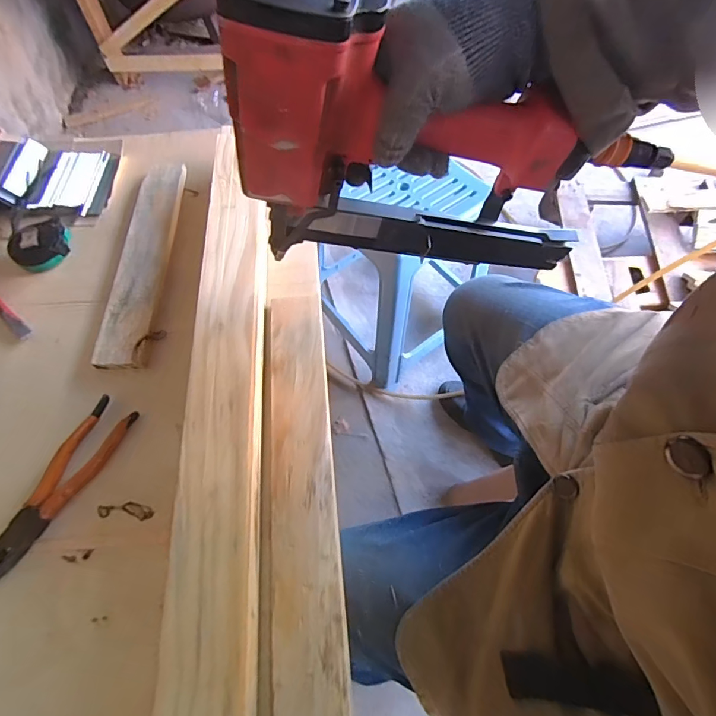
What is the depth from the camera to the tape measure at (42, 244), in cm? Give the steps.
Opposite edges: (6, 247), (70, 247)
True size across the line of sight ≈ 8.7 cm
Size in the image = 70 − 6 = 64 px
Focal length ≈ 430 px
Depth = focal length × true size ÷ size in the image = 430 × 8.7 ÷ 64 = 58.5 cm
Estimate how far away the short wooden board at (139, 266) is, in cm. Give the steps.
Opposite edges: (173, 165), (115, 368)
True size across the line of sight ≈ 28.8 cm
Size in the image = √((173 − 115)² + (368 − 165)²) = 211 px
Depth = focal length × true size ÷ size in the image = 430 × 28.8 ÷ 211 = 58.7 cm
